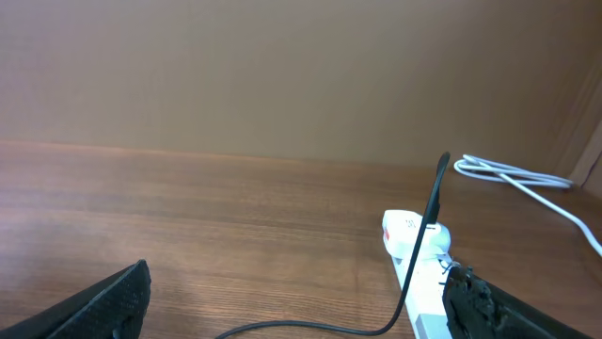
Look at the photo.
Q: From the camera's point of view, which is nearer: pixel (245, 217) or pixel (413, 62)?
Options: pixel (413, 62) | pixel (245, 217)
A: pixel (245, 217)
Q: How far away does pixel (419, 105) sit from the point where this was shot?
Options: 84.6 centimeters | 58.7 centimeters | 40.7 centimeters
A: 58.7 centimeters
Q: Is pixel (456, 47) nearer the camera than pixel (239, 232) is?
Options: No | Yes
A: No
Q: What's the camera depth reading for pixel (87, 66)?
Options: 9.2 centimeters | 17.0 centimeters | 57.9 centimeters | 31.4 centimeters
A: 57.9 centimeters
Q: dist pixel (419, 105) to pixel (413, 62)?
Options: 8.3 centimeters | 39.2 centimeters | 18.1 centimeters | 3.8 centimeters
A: 8.3 centimeters
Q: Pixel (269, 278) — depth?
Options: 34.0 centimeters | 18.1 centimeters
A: 34.0 centimeters
